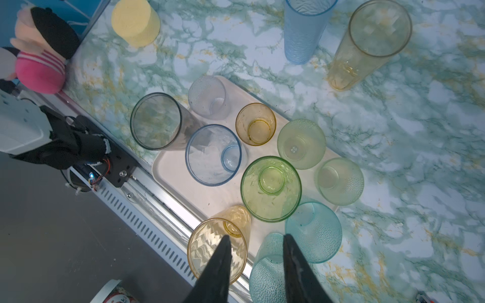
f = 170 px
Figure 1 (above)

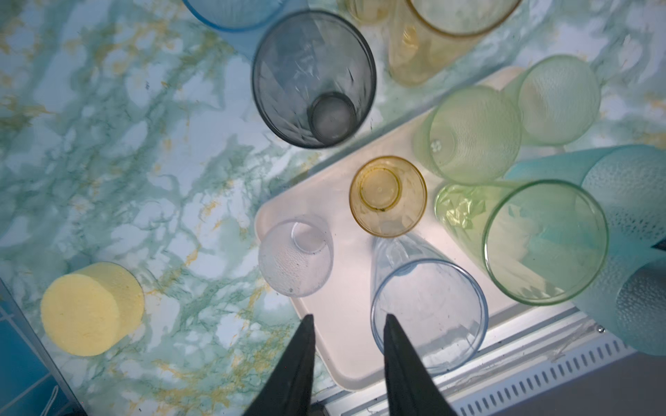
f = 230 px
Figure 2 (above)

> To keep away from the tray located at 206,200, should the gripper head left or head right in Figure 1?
right
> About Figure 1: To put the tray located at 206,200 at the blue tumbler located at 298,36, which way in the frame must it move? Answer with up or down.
up
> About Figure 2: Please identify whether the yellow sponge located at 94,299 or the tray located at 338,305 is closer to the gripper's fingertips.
the tray
